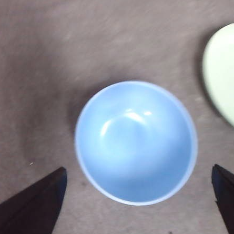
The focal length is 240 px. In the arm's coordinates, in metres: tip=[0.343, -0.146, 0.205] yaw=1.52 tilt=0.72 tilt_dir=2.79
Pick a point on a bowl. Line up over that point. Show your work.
Bowl: pixel (136, 141)
Where the gripper would land: (109, 184)
Gap right in the picture ≈ 0.038 m
Gap up in the picture ≈ 0.055 m
Picture right, in the arm's axes = (cos(yaw), sin(yaw)) = (cos(1.52), sin(1.52)) = (0.051, 0.999)
Picture up, in the arm's axes = (-sin(yaw), cos(yaw)) = (-0.999, 0.051)
Move = gap right * picture right + gap up * picture up = 0.038 * (0.051, 0.999) + 0.055 * (-0.999, 0.051) = (-0.053, 0.041) m
Goal = tip + move = (0.343, -0.146) + (-0.053, 0.041) = (0.290, -0.105) m
Length of the move = sqrt((-0.053)^2 + 0.041^2) = 0.067 m
Lined up already (within 0.02 m)? 0.067 >= 0.02, so no
